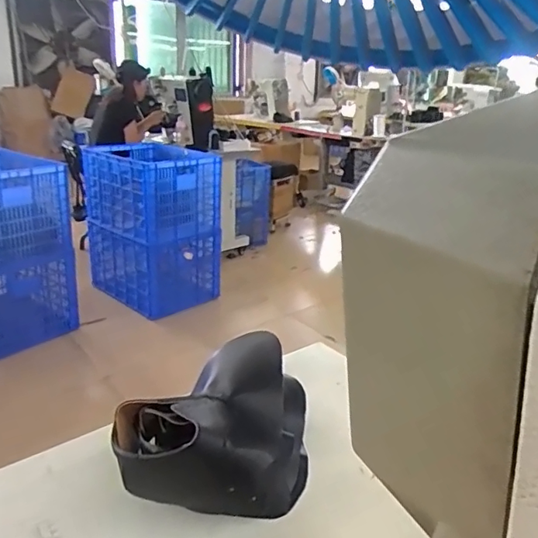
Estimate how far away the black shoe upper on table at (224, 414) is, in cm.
56.0
